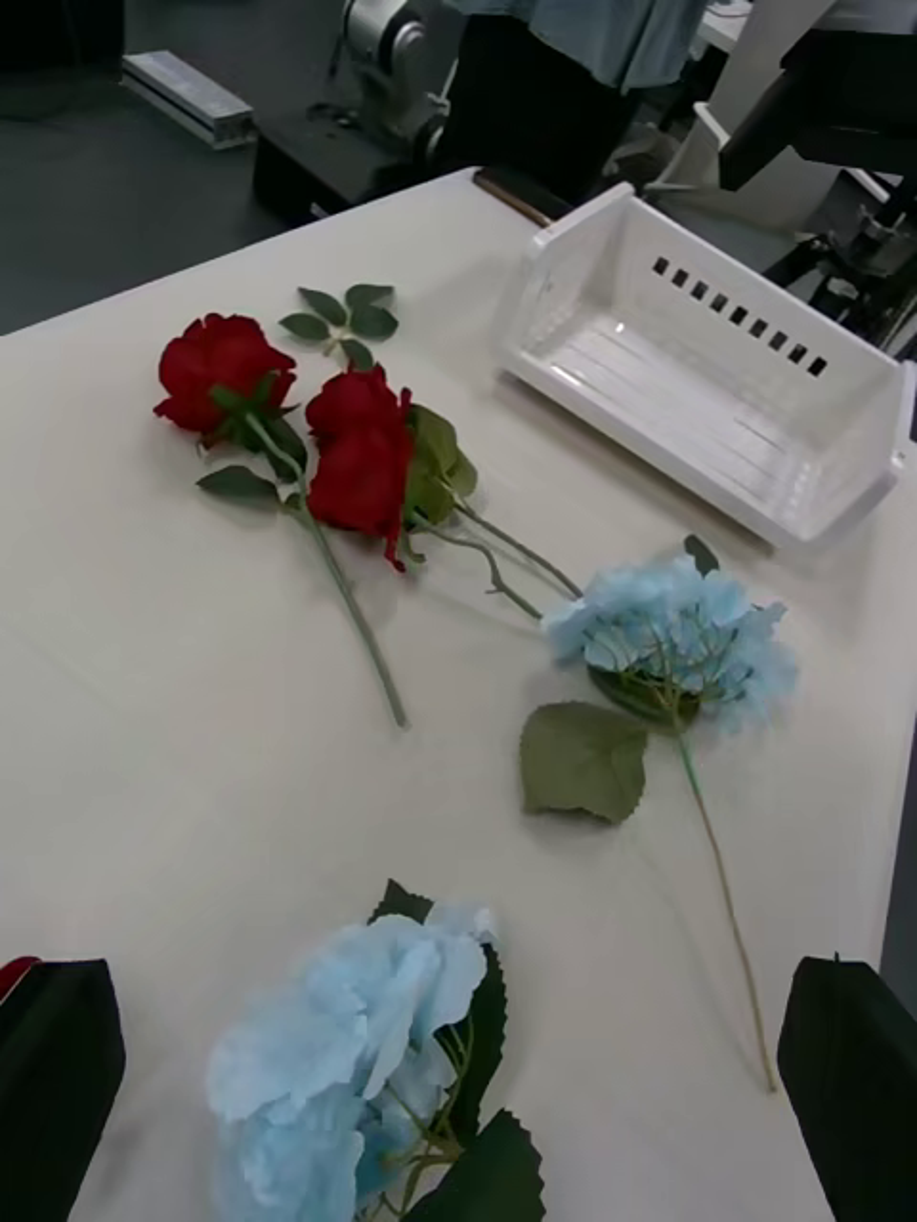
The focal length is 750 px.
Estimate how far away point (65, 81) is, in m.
2.254
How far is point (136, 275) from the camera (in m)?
1.828
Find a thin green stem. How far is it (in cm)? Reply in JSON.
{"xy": [256, 426], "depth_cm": 51.7}
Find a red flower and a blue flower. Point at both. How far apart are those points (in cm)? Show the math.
Red flower: at (239, 354), depth ≈ 50.6 cm
Blue flower: at (711, 638), depth ≈ 48.3 cm
Gap in the image plane ≈ 36.6 cm
Depth gap = 50.6 - 48.3 = 2.3 cm
Straight-line distance = √(gap in the image plane² + depth gap²) = √(36.6² + 2.3²) = 36.7 cm
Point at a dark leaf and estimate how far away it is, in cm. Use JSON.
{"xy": [488, 1173], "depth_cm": 25.4}
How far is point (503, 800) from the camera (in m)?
0.446
